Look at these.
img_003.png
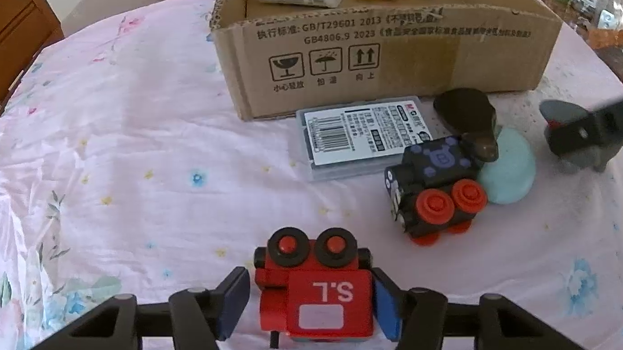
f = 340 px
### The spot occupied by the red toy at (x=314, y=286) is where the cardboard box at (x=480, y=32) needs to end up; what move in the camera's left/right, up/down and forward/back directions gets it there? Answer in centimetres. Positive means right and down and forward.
[-11.0, +14.3, -4.9]

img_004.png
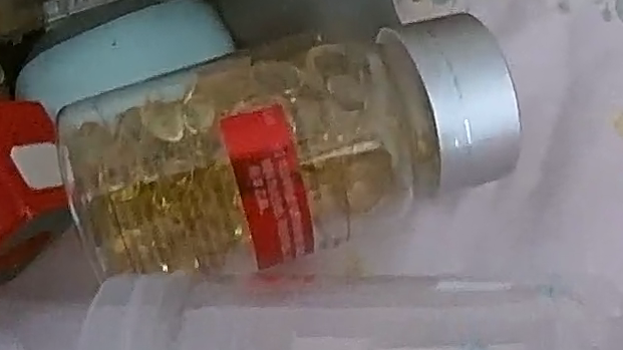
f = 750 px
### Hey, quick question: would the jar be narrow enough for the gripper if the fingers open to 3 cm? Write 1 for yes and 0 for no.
0

